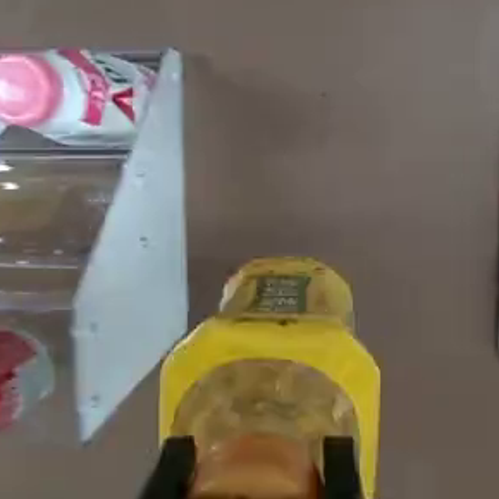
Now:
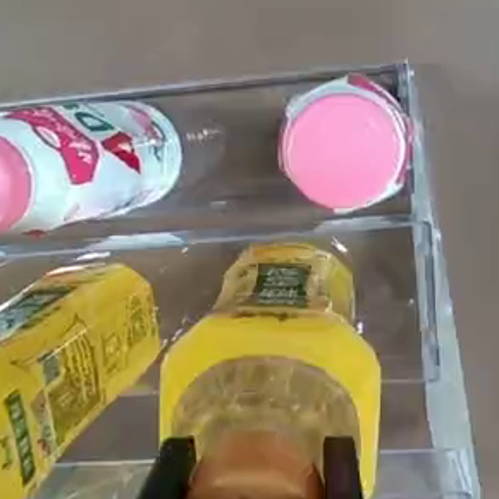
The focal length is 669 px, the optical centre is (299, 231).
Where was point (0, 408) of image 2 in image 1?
out of view
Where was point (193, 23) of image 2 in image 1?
[26, 9]
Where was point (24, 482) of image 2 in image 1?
out of view
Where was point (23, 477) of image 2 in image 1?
out of view
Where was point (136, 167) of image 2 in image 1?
out of view
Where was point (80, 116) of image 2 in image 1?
out of view
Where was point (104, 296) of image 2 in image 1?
out of view
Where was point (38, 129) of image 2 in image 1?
out of view
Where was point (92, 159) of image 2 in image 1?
out of view
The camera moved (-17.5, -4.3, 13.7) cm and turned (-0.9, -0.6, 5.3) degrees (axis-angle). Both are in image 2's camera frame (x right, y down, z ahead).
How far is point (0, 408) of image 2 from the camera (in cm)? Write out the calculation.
Same point in image 1: out of view, so can't triangulate
Depth by eye ≈ 20.5 cm
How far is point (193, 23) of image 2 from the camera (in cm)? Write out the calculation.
Same point in image 1: (26, 9)
Lens distortion: small
With the camera's turn undone = (26, 9) rotated by (0.9, 0.6, -5.3) degrees = (13, 24)
Parallax in x = 13 - 193 = -180 px
Pixels from centre = 13 - 299 = -286 px
Depth = (focal length · move right - pixels from centre · move ahead) / parallax = (669 · (-17.5) - (-286) · 13.7) / (-180) = (-11707.5 - (-3918.2)) / (-180) = -7789.3 / (-180) = 43.3 cm
